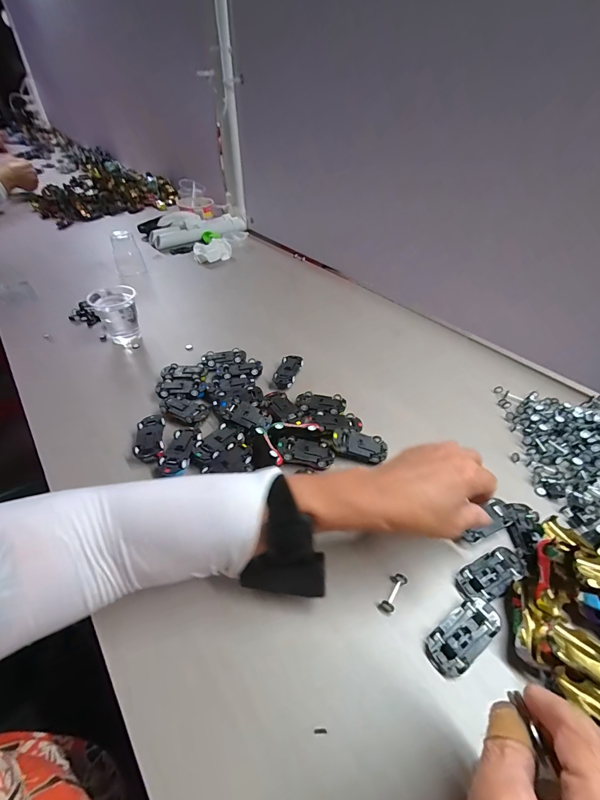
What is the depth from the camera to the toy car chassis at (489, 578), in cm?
30.7
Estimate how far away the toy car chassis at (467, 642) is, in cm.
27.2
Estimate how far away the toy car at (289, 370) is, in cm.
50.1
